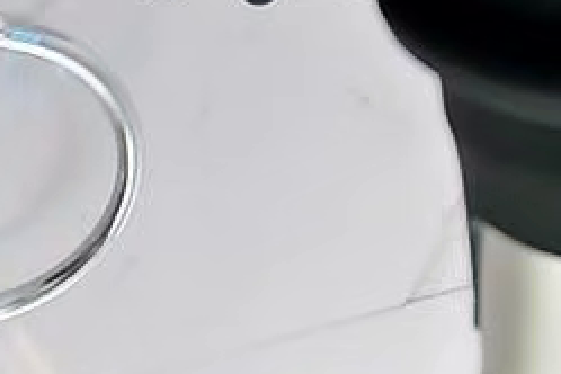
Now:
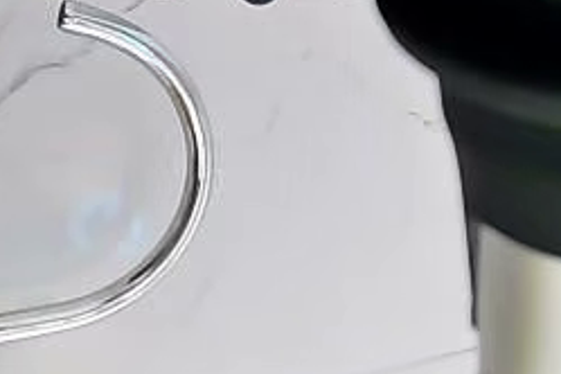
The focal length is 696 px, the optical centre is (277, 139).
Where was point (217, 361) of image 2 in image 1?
[139, 333]
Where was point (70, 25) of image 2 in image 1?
[2, 41]
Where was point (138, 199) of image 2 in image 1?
[69, 184]
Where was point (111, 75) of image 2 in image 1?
[45, 60]
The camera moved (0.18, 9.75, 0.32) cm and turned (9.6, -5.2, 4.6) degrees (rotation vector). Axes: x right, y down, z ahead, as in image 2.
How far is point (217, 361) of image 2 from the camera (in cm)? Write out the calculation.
In image 1: (139, 333)
Lens distortion: small
With the camera's turn undone = (139, 333) rotated by (-9.6, 5.2, -4.6) degrees = (219, 471)
Shift in y = 471 − 361 = 110 px
Pixels from centre = 471 − 139 = 332 px
Depth = (focal length × move down − pixels from centre × move ahead) / shift = (696 × 9.75 − 332 × 0.32) / 110 = (6786 − 106.24) / 110 = 6679.76 / 110 = 60.7 cm
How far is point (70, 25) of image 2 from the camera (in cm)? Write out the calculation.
In image 1: (2, 41)
Lens distortion: small
With the camera's turn undone = (2, 41) rotated by (-9.6, 5.2, -4.6) degrees = (72, 178)
Shift in y = 178 − 25 = 153 px
Pixels from centre = 178 − 139 = 39 px
Depth = (focal length × move down − pixels from centre × move ahead) / shift = (696 × 9.75 − 39 × 0.32) / 153 = (6786 − 12.48) / 153 = 6773.52 / 153 = 44.3 cm
